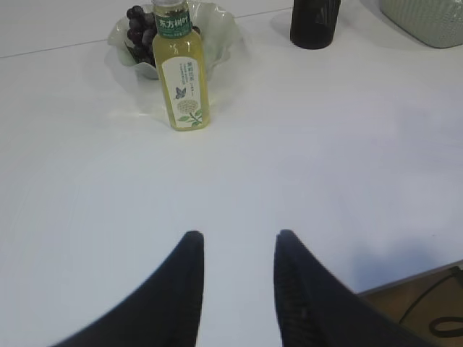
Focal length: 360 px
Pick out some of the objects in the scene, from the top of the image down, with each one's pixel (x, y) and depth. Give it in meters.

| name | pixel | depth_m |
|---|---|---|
| black cylindrical cup | [313, 22] | 0.610 |
| gray-green basket | [436, 23] | 0.607 |
| white bowl | [219, 30] | 0.651 |
| dark grape bunch | [142, 30] | 0.563 |
| yellow tea bottle | [178, 51] | 0.427 |

